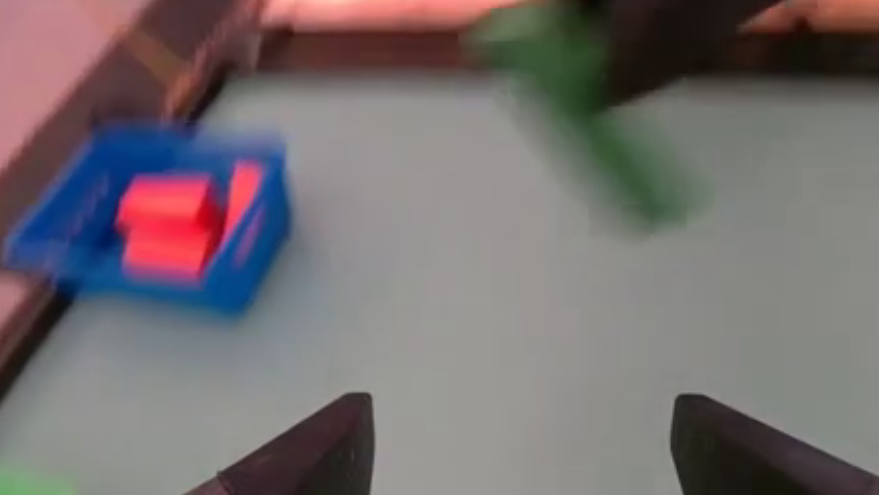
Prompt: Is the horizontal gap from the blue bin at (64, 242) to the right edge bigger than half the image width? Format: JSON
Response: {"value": "yes"}

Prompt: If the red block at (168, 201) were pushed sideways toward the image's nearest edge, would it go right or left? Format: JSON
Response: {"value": "left"}

